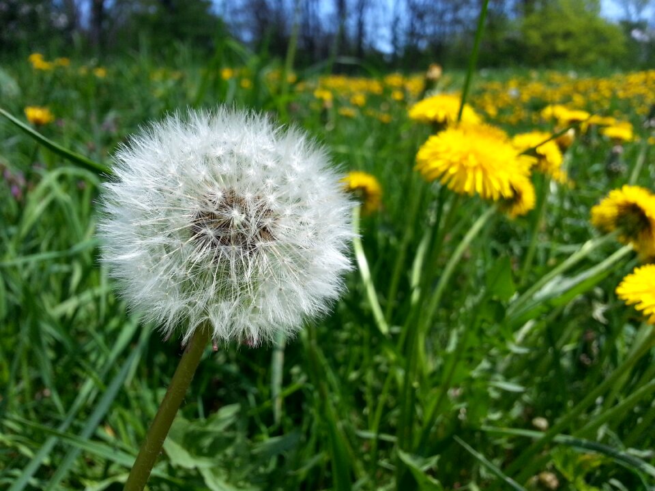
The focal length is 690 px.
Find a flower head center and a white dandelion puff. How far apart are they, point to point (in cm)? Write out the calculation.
Flower head center: pixel (232, 223), depth ≈ 11.8 cm
White dandelion puff: pixel (226, 225), depth ≈ 11.8 cm
Offset across the image ≈ 0.1 cm
Depth offset = 11.8 - 11.8 = 0.0 cm
Total distance = √(offset across the image² + depth offset²) = √(0.1² + 0.0²) = 0.1 cm
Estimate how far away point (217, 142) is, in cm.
12.5
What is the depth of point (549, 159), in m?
0.17
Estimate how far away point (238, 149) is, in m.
0.12
